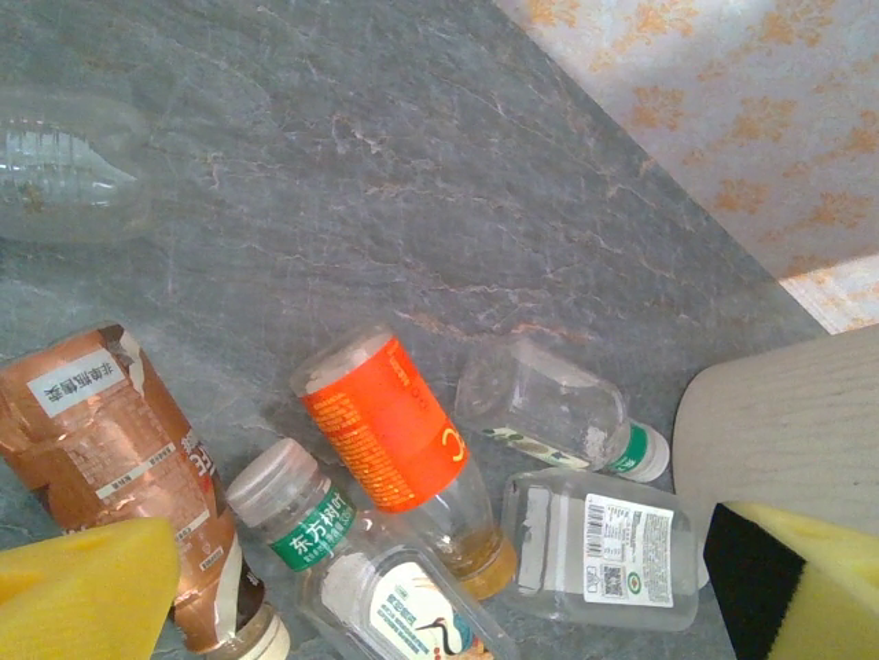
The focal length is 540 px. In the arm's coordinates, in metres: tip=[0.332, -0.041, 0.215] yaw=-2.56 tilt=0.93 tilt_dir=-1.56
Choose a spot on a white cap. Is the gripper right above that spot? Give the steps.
White cap: pixel (276, 477)
Where the gripper would land: (218, 511)
Gap right in the picture ≈ 0.025 m
Gap up in the picture ≈ 0.014 m
Picture right, in the arm's axes = (cos(yaw), sin(yaw)) = (cos(-2.56), sin(-2.56)) = (-0.836, -0.549)
Picture up, in the arm's axes = (-sin(yaw), cos(yaw)) = (0.549, -0.836)
Move = gap right · picture right + gap up · picture up = 0.025 · (-0.836, -0.549) + 0.014 · (0.549, -0.836) = (-0.013, -0.025) m
New position = tip + move = (0.332, -0.041) + (-0.013, -0.025) = (0.319, -0.066) m
Distance to move = √((-0.013)² + (-0.025)²) = 0.028 m
Lined up (within 0.02 m)? 0.028 ≥ 0.02, so no
